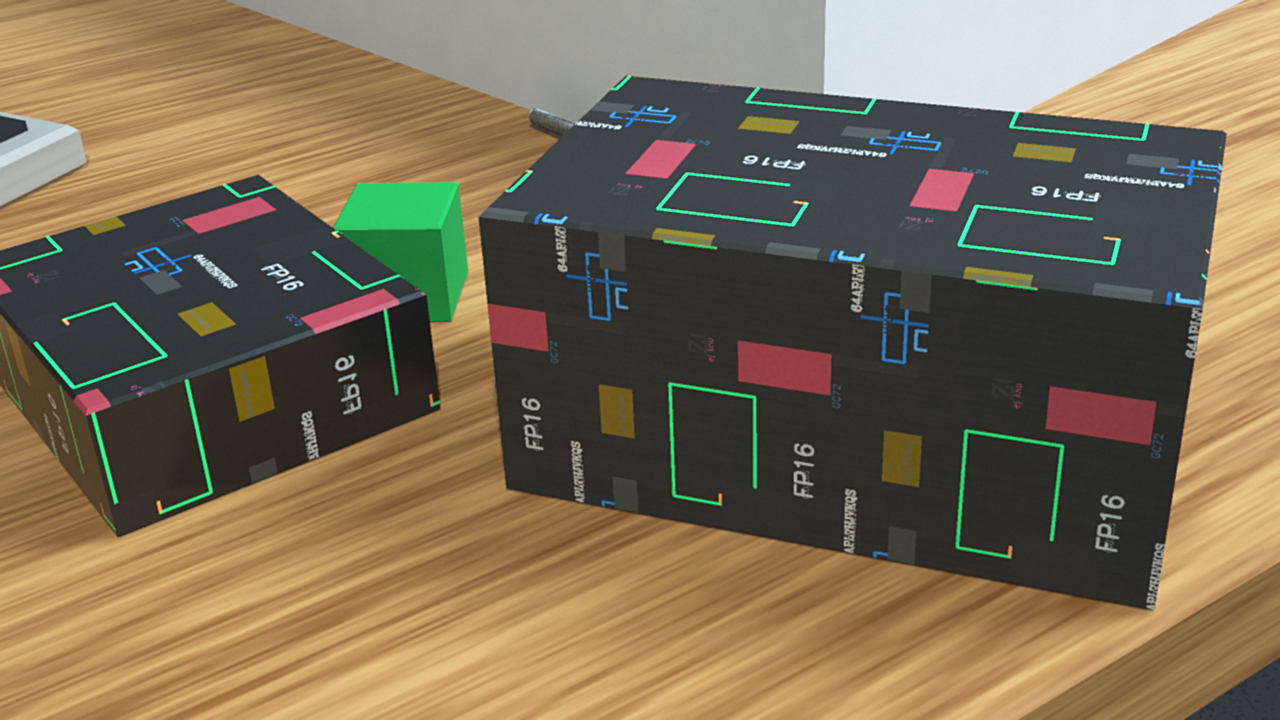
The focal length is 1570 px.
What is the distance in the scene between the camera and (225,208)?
0.36 m

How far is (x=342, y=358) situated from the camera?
12.31 inches

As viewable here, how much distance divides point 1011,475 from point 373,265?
0.462ft

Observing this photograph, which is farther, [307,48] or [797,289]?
[307,48]

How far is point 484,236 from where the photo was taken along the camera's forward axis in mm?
278

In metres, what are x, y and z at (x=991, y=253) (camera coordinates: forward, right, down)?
(0.255, 0.057, -0.017)

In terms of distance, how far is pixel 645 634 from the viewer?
26.8cm

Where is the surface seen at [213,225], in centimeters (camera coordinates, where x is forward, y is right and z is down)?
(35.0, -9.5, -3.0)

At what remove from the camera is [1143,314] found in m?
0.24

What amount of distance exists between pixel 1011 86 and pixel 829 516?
216mm

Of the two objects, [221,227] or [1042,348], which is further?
[221,227]

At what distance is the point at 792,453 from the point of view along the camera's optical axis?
278 millimetres

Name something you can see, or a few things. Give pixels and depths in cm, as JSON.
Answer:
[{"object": "block", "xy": [413, 236], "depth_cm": 35.5}]

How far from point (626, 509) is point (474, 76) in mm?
236

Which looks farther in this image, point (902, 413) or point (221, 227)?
point (221, 227)

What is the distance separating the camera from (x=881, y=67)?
15.98 inches

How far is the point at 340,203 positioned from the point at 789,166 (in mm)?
177

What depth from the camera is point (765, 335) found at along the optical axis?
0.27m
